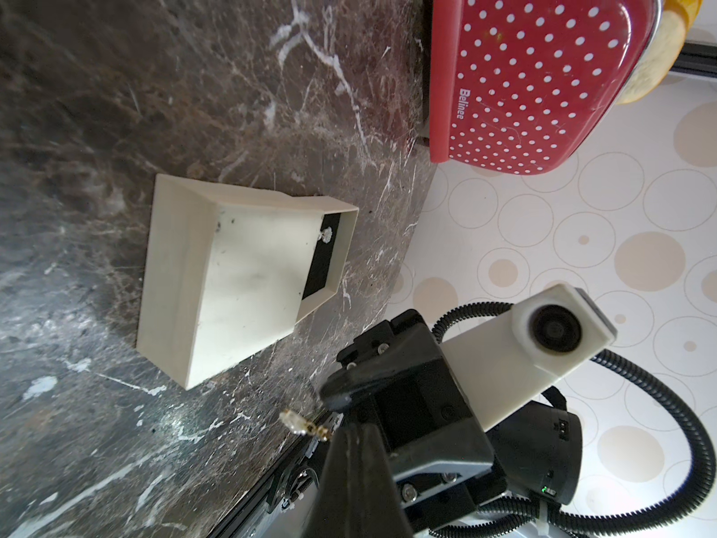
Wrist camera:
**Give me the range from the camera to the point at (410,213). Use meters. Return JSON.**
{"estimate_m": 0.567}

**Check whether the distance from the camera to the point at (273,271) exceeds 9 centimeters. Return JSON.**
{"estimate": true}

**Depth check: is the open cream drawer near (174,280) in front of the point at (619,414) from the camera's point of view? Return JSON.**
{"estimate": true}

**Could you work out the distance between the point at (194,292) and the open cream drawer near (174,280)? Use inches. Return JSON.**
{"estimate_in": 0.5}

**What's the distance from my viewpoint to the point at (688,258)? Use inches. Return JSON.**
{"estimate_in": 22.2}

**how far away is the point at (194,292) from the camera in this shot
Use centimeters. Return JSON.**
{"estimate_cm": 11.8}

